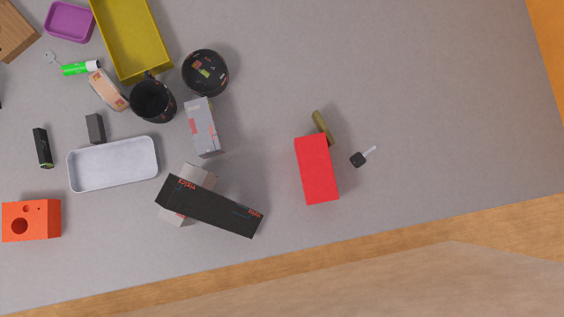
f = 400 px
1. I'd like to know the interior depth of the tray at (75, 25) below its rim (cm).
1.4
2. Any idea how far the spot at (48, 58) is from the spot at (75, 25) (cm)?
8.4
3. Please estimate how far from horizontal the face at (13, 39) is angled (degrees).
0
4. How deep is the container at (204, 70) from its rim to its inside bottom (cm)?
3.4
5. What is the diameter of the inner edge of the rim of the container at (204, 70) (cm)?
8.5
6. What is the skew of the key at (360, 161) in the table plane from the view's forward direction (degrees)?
58
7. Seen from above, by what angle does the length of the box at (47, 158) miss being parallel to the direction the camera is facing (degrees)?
11
